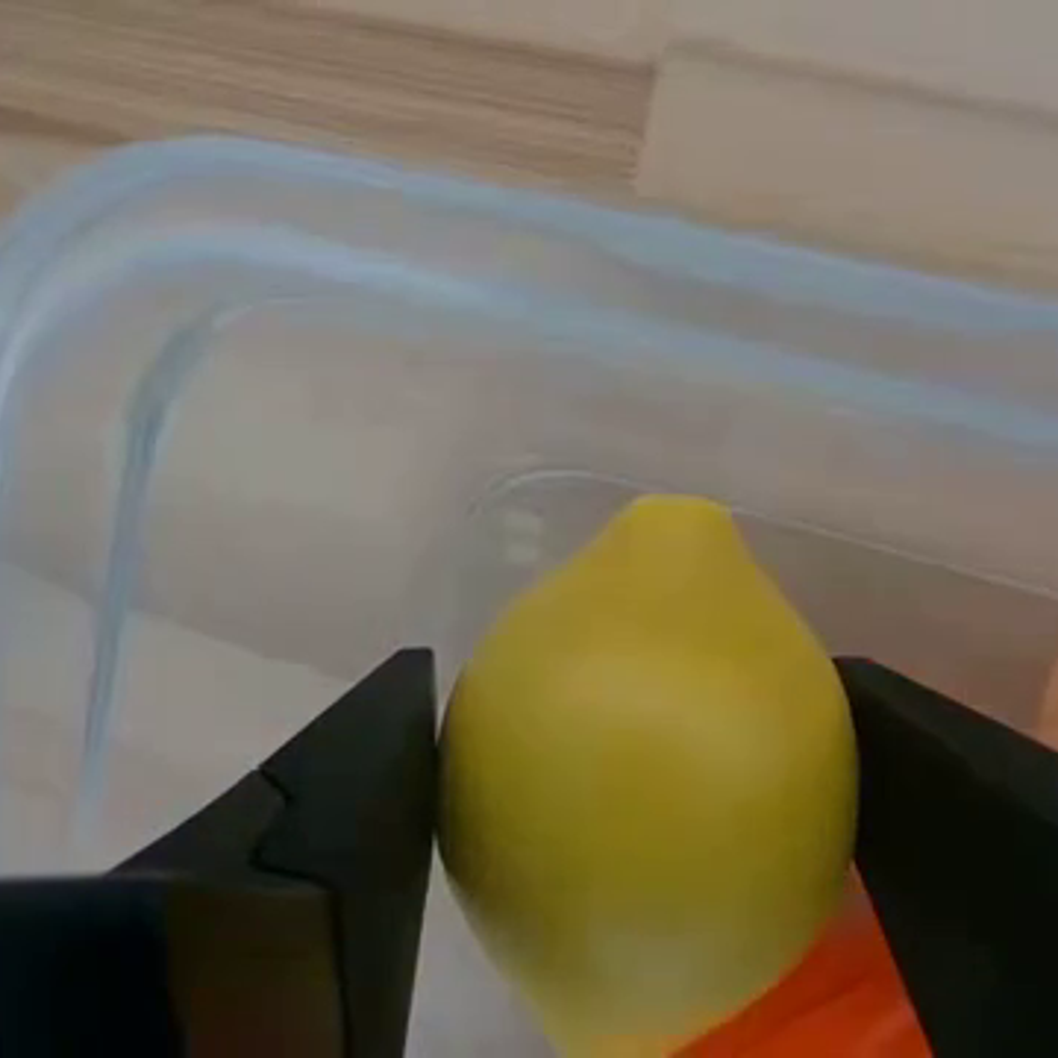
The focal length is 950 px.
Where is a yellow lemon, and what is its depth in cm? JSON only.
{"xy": [650, 747], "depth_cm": 8.6}
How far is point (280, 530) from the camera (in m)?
0.15
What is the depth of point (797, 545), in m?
0.14
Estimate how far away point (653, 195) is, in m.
0.13
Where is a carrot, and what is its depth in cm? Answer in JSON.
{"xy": [850, 1000], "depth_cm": 11.1}
